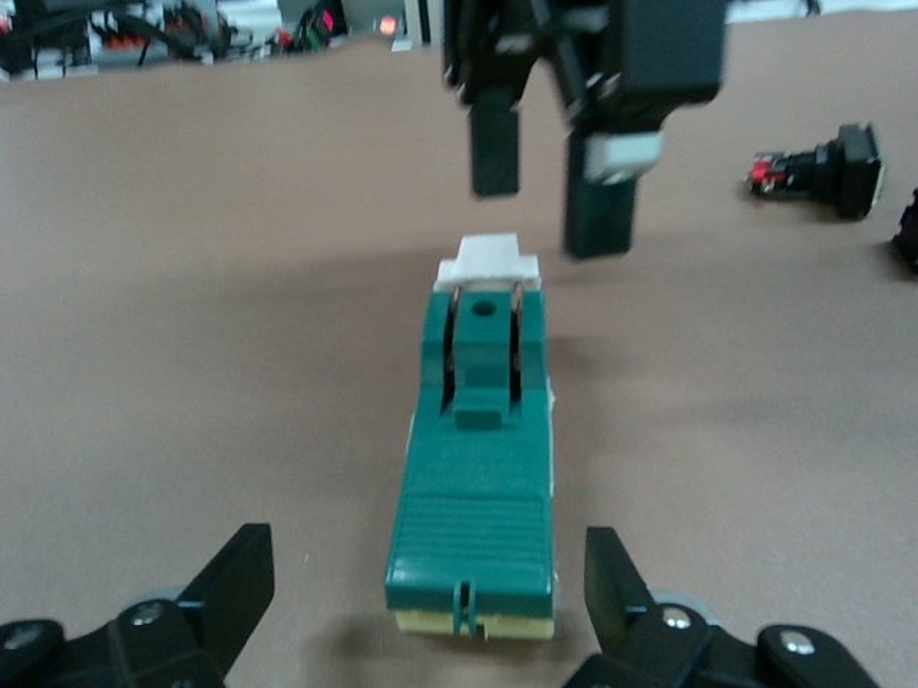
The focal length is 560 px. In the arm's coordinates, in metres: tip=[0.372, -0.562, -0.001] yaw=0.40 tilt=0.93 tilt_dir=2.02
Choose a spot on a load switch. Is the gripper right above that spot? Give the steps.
Load switch: at (475, 480)
Going straight down, the gripper lands at: (428, 560)
Offset right in the picture ≈ 0.015 m
Offset up in the picture ≈ 0.013 m
Picture right, in the arm's axes = (cos(yaw), sin(yaw)) = (cos(0.40), sin(0.40)) = (0.921, 0.389)
Picture up, in the arm's axes = (-sin(yaw), cos(yaw)) = (-0.389, 0.921)
Move = offset right * picture right + offset up * picture up = 0.015 * (0.921, 0.389) + 0.013 * (-0.389, 0.921) = (0.009, 0.018) m
Target = tip + move = (0.372, -0.562) + (0.009, 0.018) = (0.381, -0.544) m
Length of the move = sqrt(0.009^2 + 0.018^2) = 0.02012 m
Lined up (within 0.02 m)? 0.02012 >= 0.02, so no
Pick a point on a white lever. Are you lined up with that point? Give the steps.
White lever: at (488, 261)
Going straight down, the gripper lands at: (428, 560)
Offset right in the picture ≈ 0.023 m
Offset up in the picture ≈ 0.099 m
Picture right, in the arm's axes = (cos(yaw), sin(yaw)) = (cos(0.40), sin(0.40)) = (0.921, 0.389)
Picture up, in the arm's axes = (-sin(yaw), cos(yaw)) = (-0.389, 0.921)
Move = offset right * picture right + offset up * picture up = 0.023 * (0.921, 0.389) + 0.099 * (-0.389, 0.921) = (-0.017, 0.100) m
Target = tip + move = (0.372, -0.562) + (-0.017, 0.100) = (0.355, -0.462) m
Length of the move = sqrt((-0.017)^2 + 0.100^2) = 0.101 m
Lined up (within 0.02 m)? 0.101 >= 0.02, so no
